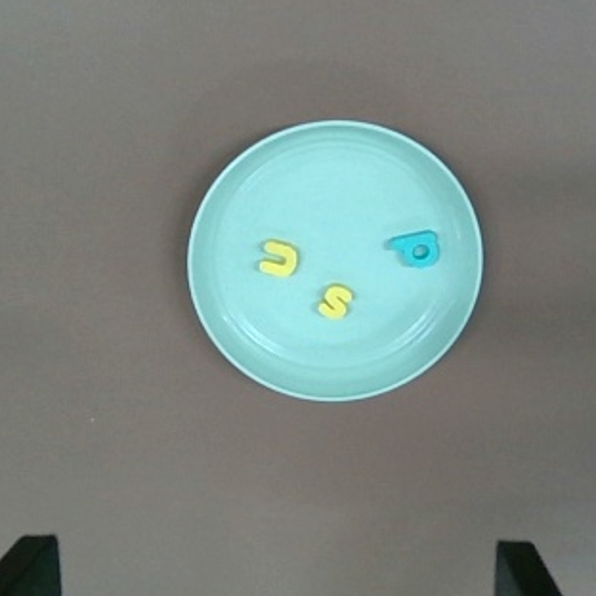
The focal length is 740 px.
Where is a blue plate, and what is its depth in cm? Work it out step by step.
Location: (335, 241)
Edge pixels: (233, 362), (437, 158)
Size in the image = sqrt((437 - 233)^2 + (362 - 158)^2) = 288 px
Actual size: about 19.8 cm
Distance from the camera = focal length * actual size / size in the image = 740 * 19.8 / 288 = 50.9 cm
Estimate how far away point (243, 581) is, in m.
0.60
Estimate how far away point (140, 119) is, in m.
0.48
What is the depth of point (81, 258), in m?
0.51
